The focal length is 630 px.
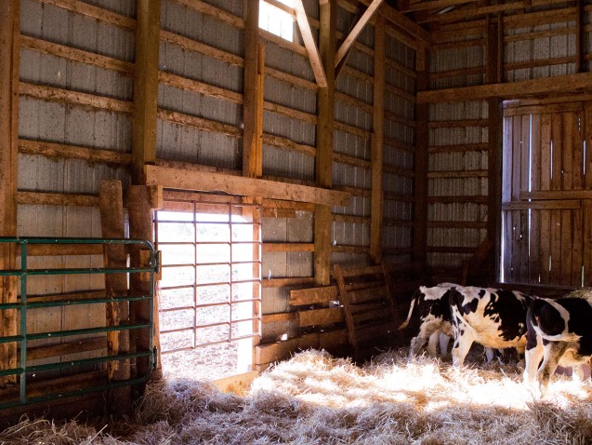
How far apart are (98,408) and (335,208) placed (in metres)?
5.44

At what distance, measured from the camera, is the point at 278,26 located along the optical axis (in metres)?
9.37

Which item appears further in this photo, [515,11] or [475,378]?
[515,11]

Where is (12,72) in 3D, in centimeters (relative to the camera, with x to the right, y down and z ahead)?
(-257, -136, 581)

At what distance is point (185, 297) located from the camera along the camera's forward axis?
1339 centimetres

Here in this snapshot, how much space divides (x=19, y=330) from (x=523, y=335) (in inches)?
249

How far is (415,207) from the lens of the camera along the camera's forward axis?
42.9 ft

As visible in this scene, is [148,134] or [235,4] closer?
[148,134]

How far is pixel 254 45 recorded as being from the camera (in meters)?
8.53

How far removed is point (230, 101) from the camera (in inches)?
328

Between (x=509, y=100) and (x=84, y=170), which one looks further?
(x=509, y=100)

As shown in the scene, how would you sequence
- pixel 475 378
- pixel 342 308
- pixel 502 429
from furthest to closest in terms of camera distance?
1. pixel 342 308
2. pixel 475 378
3. pixel 502 429

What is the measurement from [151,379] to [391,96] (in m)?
7.87

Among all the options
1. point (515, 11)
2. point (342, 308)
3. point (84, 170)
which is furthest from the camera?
point (515, 11)

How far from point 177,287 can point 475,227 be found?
735 cm

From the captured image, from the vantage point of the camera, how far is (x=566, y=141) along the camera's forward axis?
40.1 feet

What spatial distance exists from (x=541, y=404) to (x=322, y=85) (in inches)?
238

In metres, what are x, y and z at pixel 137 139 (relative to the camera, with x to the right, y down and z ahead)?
(-1.71, -0.89, 6.86)

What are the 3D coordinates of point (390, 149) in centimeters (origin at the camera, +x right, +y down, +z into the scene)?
(185, -142, 1235)

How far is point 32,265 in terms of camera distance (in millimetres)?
5998

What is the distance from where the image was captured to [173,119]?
7.43 m

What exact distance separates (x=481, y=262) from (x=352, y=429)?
7535 mm

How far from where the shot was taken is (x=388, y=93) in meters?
12.3
